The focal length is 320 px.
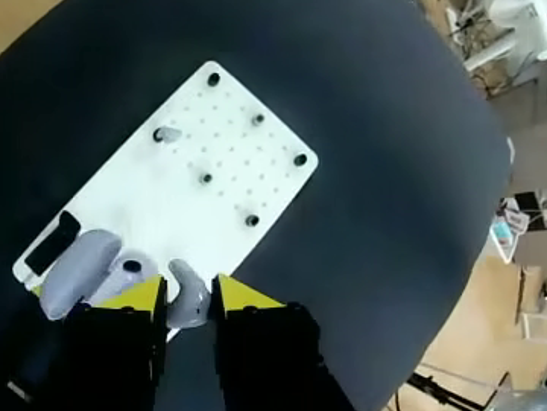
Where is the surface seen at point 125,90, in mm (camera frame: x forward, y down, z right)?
(279, -113, -144)

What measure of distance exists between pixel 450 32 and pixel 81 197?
7.557ft

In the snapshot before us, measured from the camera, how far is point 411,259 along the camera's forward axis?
1.324ft

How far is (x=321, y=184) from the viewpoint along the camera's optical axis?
35.2 centimetres

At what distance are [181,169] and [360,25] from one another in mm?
322

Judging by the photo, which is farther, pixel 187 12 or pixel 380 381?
pixel 380 381

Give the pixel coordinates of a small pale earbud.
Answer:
(186, 276)

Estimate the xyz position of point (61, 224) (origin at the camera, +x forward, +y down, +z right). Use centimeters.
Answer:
(22.8, 2.1, -17.5)

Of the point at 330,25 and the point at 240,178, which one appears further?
the point at 330,25

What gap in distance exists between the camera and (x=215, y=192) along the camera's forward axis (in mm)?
302

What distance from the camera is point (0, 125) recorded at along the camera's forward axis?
0.230 meters

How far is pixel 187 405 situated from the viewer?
0.956 ft

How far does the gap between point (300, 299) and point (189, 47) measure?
29.4cm

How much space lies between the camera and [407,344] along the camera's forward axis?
40.5cm

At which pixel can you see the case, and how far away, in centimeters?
(99, 270), 11.8 centimeters

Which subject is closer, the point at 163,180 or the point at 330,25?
the point at 163,180

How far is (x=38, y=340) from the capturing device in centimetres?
24.0

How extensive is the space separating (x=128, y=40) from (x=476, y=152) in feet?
1.815

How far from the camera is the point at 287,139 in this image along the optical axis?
0.332 metres
